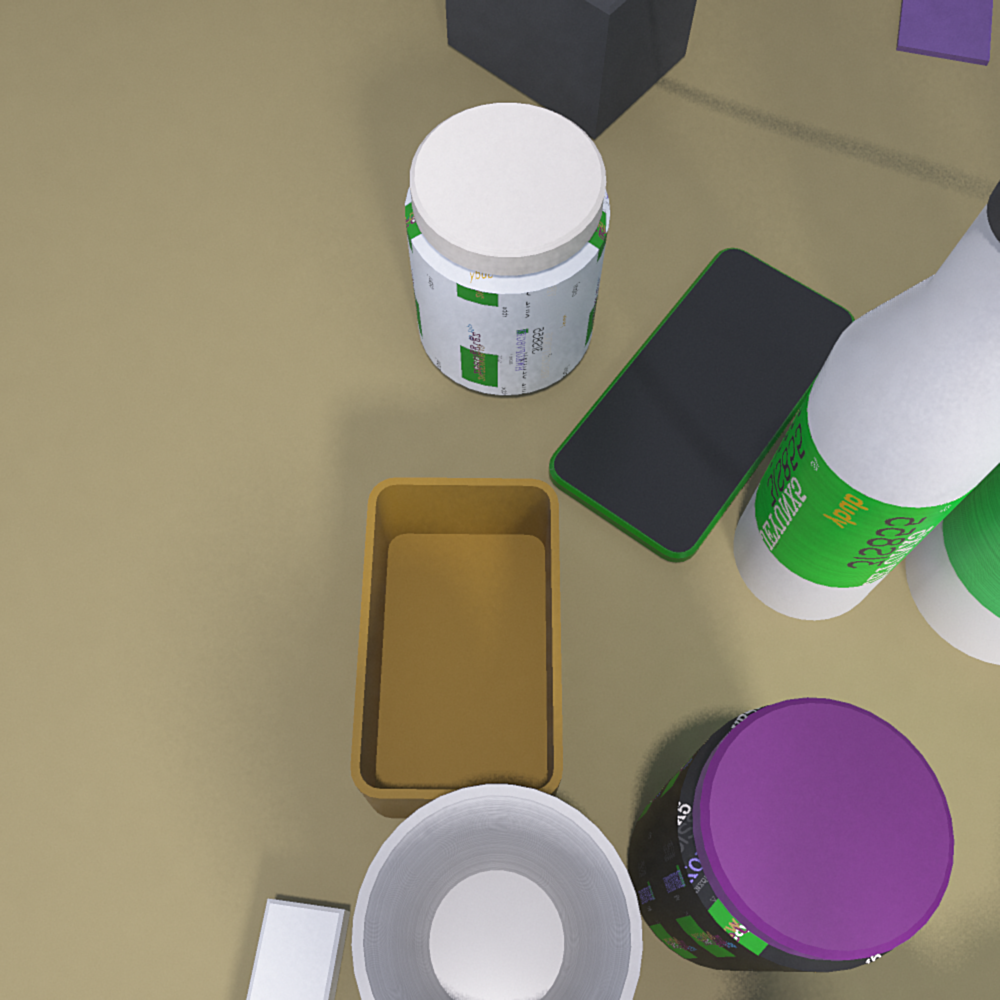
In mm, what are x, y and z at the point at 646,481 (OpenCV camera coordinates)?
(62, -8, 444)

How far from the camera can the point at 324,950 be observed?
359 mm

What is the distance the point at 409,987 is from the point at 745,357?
29.6 cm

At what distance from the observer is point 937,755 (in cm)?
40.5

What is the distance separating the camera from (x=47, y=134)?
53.2cm

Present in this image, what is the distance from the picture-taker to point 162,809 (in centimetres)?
39.6

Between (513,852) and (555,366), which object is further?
(555,366)

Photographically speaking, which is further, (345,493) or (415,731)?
(345,493)

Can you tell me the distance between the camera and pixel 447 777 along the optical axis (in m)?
0.40

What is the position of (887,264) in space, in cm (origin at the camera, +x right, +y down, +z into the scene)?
(18.6, -11.3, 50.0)

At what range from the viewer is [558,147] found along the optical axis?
397mm

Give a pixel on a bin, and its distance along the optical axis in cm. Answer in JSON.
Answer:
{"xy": [458, 641], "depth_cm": 42.0}

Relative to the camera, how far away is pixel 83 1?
57.1 cm

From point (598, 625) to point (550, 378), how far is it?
0.11 meters

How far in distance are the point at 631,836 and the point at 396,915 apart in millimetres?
106

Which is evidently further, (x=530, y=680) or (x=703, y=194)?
(x=703, y=194)

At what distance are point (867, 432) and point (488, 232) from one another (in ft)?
0.51

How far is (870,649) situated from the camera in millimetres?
422
